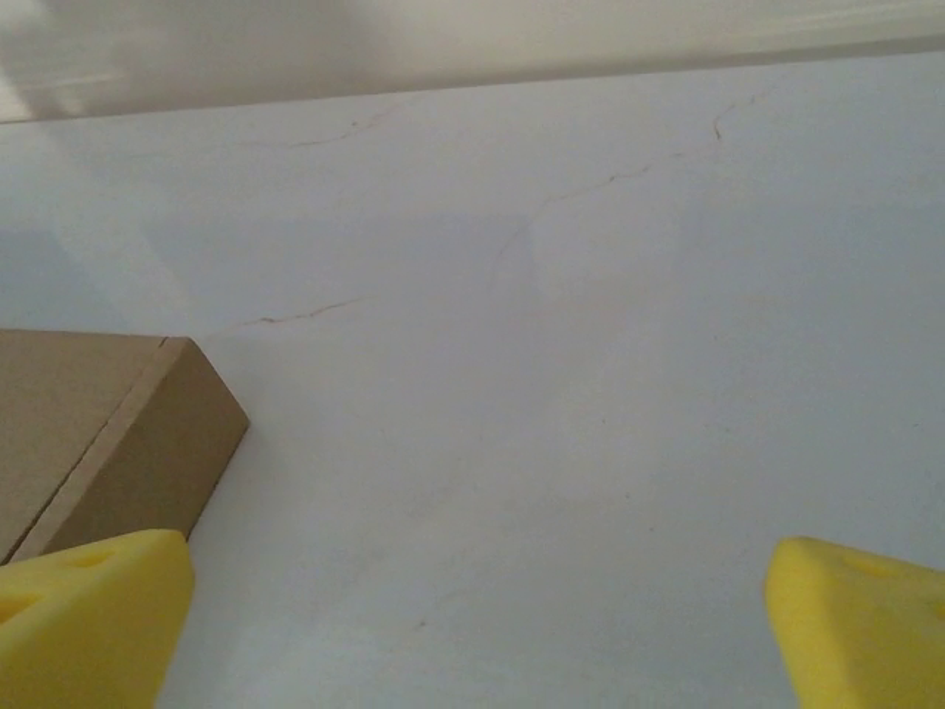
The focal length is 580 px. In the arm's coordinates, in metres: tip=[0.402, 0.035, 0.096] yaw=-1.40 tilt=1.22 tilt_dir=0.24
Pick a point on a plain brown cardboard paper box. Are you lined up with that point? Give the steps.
Plain brown cardboard paper box: pixel (123, 427)
Spot straight below the gripper: (528, 688)
Gap right in the image ≈ -0.116 m
Gap up in the image ≈ 0.064 m
Image right, in the arm's axes = (cos(yaw), sin(yaw)) = (cos(-1.40), sin(-1.40)) = (0.170, -0.985)
Image up, in the arm's axes = (-sin(yaw), cos(yaw)) = (0.985, 0.170)
Move = gap right × image right + gap up × image up = -0.116 × (0.170, -0.985) + 0.064 × (0.985, 0.170) = (0.043, 0.125) m
Target = tip + move = (0.402, 0.035) + (0.043, 0.125) = (0.445, 0.160) m
Length of the move = √(0.043² + 0.125²) = 0.132 m
Lined up (within 0.02 m)? 0.132 ≥ 0.02, so no
